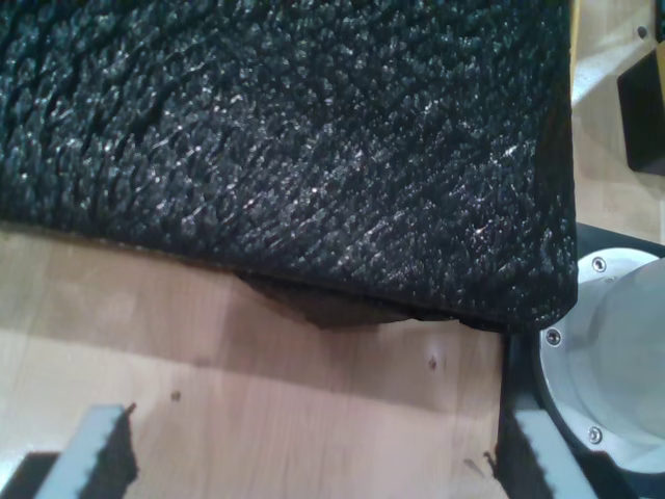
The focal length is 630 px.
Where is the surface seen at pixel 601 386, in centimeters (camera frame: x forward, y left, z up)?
(31.2, -13.1, -6.4)

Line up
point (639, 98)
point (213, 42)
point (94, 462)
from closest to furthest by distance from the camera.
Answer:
point (94, 462) < point (213, 42) < point (639, 98)

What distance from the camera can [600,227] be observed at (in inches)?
15.13

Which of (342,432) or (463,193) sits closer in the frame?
(463,193)

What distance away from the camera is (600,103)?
1.332 feet

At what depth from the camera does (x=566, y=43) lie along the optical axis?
11.54 inches

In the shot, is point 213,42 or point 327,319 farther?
point 327,319

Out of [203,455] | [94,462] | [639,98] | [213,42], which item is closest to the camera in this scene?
[94,462]

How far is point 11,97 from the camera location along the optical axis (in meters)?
0.214

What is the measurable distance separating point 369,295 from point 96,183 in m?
0.110

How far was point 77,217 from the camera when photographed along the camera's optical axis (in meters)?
0.217

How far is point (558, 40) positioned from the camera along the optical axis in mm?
291

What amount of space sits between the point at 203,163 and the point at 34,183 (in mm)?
55

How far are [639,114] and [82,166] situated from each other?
33.1 centimetres

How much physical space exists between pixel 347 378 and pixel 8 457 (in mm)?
157

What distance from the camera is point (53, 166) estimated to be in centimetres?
21.5

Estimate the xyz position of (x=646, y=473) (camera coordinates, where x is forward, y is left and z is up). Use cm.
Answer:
(32.4, -15.9, -11.1)

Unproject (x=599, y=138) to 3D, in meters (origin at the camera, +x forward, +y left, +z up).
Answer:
(0.399, -0.166, 0.072)

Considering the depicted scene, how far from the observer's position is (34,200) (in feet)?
0.701

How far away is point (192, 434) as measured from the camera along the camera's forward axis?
297 mm

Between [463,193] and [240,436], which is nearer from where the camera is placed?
[463,193]

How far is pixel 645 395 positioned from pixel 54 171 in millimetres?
259

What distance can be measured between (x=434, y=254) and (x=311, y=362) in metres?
0.106
